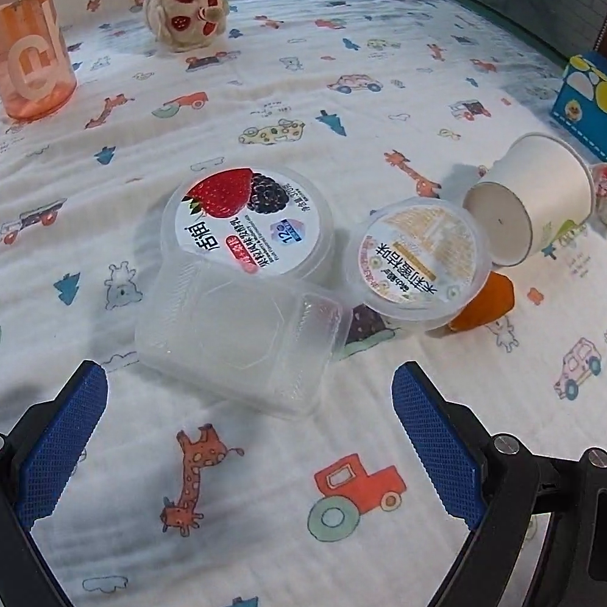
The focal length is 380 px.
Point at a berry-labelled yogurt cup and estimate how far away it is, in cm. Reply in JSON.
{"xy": [259, 218], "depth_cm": 19.2}
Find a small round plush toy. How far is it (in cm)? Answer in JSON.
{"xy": [184, 6], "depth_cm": 28.7}
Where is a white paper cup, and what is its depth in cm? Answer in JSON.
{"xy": [537, 193], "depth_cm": 15.9}
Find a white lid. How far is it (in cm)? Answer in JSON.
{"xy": [418, 262], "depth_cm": 16.0}
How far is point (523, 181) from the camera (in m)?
0.17
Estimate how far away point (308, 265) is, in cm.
17.6
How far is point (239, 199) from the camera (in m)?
0.20
